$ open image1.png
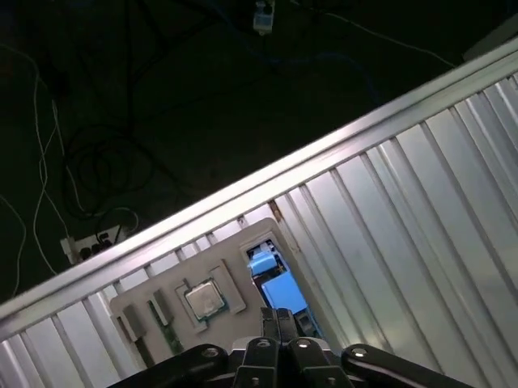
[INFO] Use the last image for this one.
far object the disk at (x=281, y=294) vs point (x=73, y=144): point (x=73, y=144)
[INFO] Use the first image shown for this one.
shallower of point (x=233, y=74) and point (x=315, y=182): point (x=315, y=182)
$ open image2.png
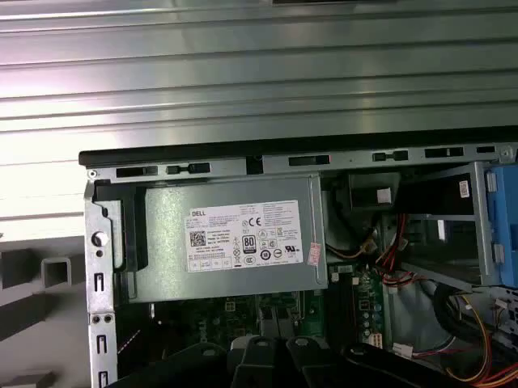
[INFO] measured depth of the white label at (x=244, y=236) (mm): 216
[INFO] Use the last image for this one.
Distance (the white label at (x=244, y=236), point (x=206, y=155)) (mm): 59
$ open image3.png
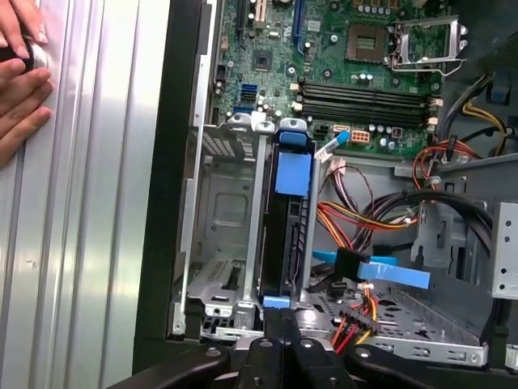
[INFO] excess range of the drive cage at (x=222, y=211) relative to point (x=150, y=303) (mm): 172
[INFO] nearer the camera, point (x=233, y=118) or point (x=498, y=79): point (x=233, y=118)
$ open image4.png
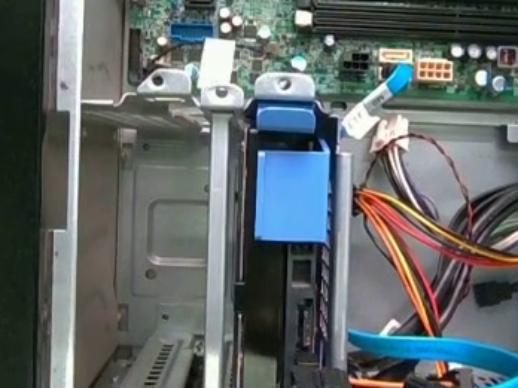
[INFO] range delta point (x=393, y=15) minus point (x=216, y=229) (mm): 125
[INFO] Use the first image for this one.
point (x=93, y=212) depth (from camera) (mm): 1205
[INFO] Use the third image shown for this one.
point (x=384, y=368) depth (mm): 100
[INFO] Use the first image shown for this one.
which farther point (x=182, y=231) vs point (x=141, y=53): point (x=141, y=53)
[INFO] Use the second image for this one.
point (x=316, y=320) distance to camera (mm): 353
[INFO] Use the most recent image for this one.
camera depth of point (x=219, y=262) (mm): 175
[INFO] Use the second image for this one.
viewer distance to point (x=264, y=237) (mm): 216
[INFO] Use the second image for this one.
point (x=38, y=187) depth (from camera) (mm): 371
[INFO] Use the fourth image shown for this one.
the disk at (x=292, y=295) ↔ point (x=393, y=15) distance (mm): 184
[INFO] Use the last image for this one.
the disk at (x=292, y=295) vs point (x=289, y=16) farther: point (x=289, y=16)
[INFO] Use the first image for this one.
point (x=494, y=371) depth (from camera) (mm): 360
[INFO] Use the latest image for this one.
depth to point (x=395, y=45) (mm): 306
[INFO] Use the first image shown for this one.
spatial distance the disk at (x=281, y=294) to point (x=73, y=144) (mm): 1272
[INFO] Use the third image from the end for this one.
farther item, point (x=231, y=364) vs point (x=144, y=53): point (x=144, y=53)
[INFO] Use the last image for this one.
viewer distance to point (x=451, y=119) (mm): 319
